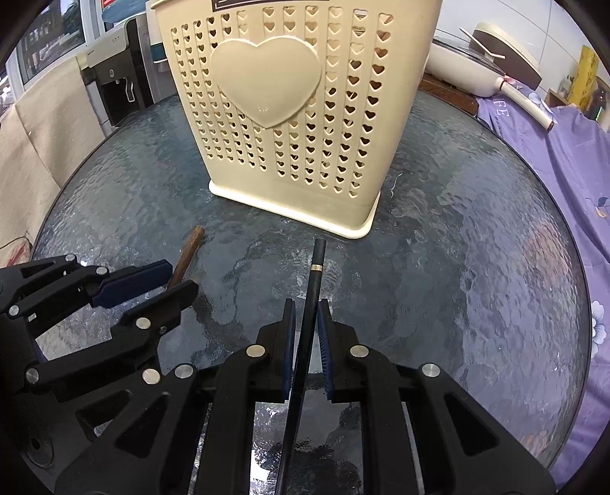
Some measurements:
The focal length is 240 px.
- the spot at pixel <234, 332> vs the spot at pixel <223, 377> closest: spot at pixel <223, 377>
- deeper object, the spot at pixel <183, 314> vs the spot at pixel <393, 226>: spot at pixel <393, 226>
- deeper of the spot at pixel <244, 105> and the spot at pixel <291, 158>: spot at pixel <291, 158>
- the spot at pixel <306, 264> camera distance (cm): 15
